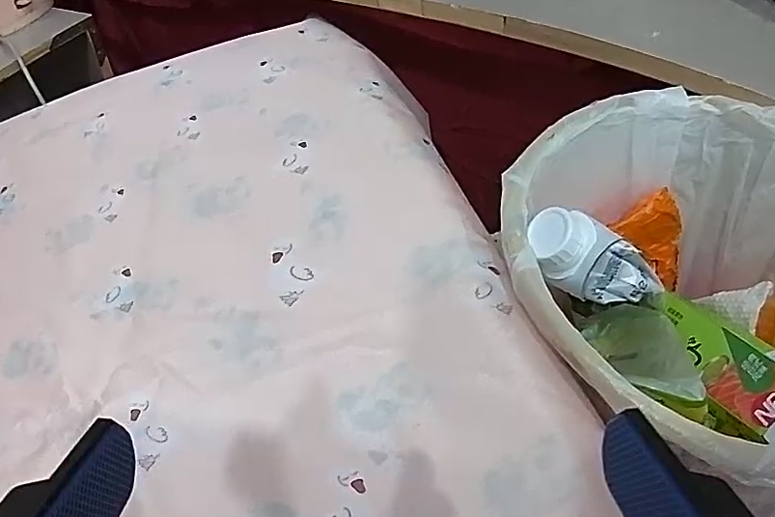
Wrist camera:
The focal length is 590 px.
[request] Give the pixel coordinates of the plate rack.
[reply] Plate rack not found.
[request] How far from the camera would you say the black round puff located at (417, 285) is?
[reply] Not in the image.
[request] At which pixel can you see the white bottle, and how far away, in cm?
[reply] (585, 262), 26.3 centimeters
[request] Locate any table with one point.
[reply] (131, 296)
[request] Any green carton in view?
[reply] Yes.
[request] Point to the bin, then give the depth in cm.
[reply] (730, 160), 33.3 centimeters
